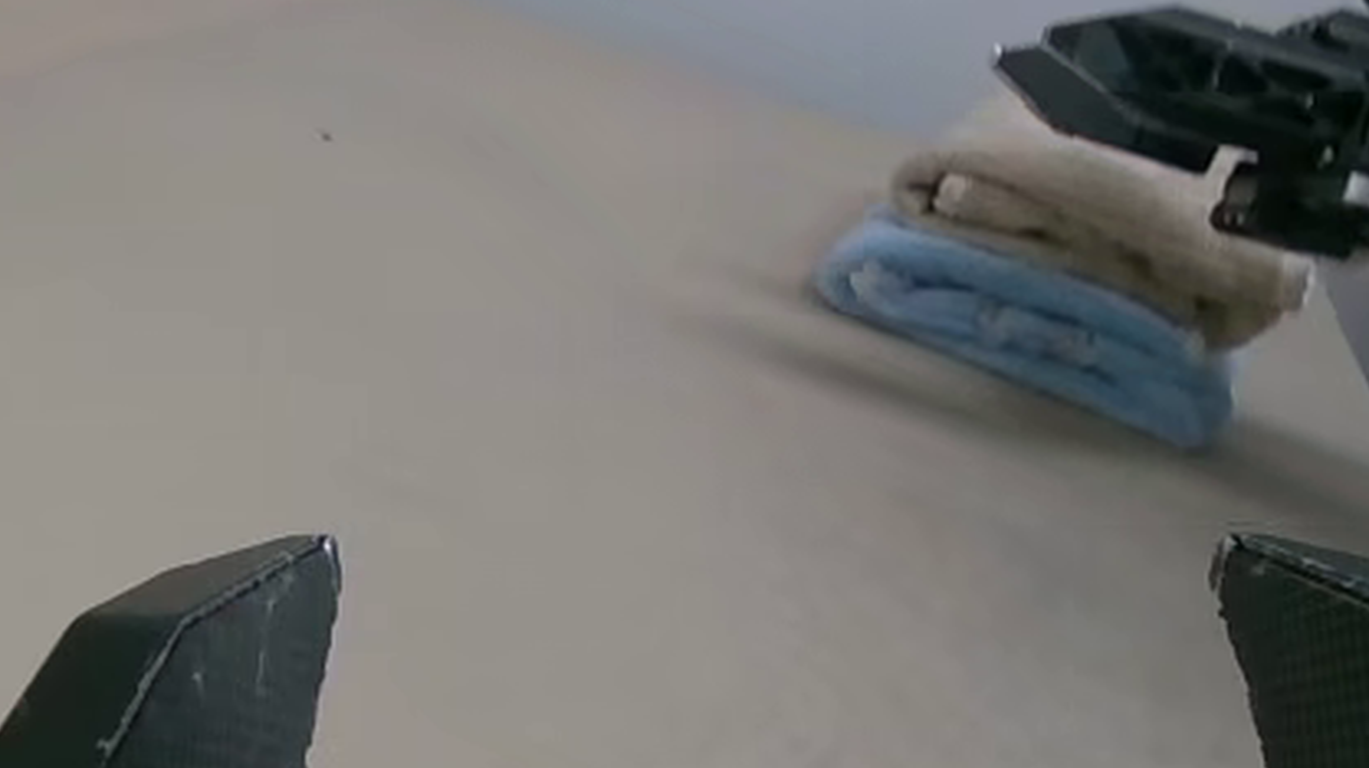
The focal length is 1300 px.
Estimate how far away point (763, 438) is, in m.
0.380
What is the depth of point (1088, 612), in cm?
33.3
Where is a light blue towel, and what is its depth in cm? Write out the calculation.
Pixel: (1006, 316)
Edge pixels: (835, 247), (1232, 404)
Apparent size = √((1232 - 835)² + (404 - 247)²) = 427 px
Actual size ≈ 15.1 cm
Distance = focal length × actual size / apparent size = 1300 × 15.1 / 427 = 46.0 cm
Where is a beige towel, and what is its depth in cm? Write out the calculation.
Pixel: (1058, 201)
Edge pixels: (947, 139), (1304, 287)
Apparent size = √((1304 - 947)² + (287 - 139)²) = 386 px
Actual size ≈ 13.2 cm
Distance = focal length × actual size / apparent size = 1300 × 13.2 / 386 = 44.5 cm
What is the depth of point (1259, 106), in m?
0.356
